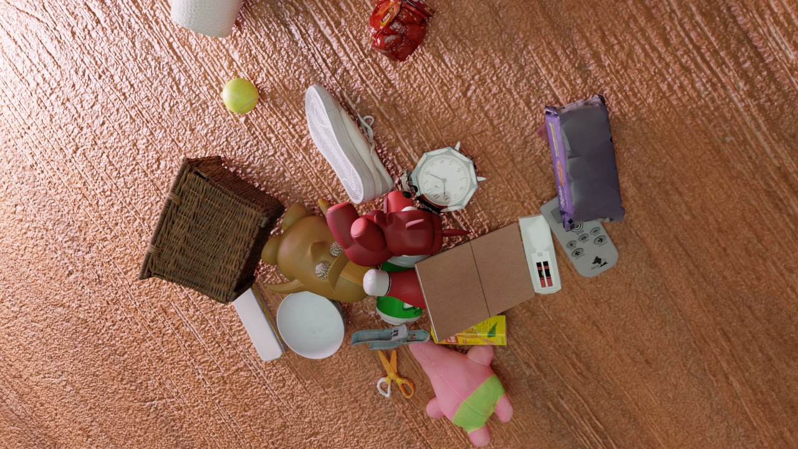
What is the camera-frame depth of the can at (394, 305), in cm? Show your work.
Edge pixels: (402, 256), (398, 325)
True span across the view ~ 12.9 cm
Span in the image = sqrt((402 - 398)**2 + (325 - 256)**2) = 69 px
Focal length ~ 570 px
Distance = focal length * true span / span in the image = 570 * 12.9 / 69 = 106.6 cm
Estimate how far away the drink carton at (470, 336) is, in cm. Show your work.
Edge pixels: (437, 342), (507, 342)
True span across the view ~ 12.8 cm
Span in the image = 507 - 437 = 70 px
Distance = focal length * true span / span in the image = 570 * 12.8 / 70 = 104.2 cm
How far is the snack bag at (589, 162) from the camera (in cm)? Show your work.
Edge pixels: (577, 100), (599, 220)
True span across the view ~ 19.3 cm
Span in the image = sqrt((599 - 577)**2 + (220 - 100)**2) = 122 px
Distance = focal length * true span / span in the image = 570 * 19.3 / 122 = 90.2 cm
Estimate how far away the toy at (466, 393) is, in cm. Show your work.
Edge pixels: (451, 348), (478, 447)
True span across the view ~ 19.3 cm
Span in the image = sqrt((478 - 451)**2 + (447 - 348)**2) = 103 px
Distance = focal length * true span / span in the image = 570 * 19.3 / 103 = 106.8 cm
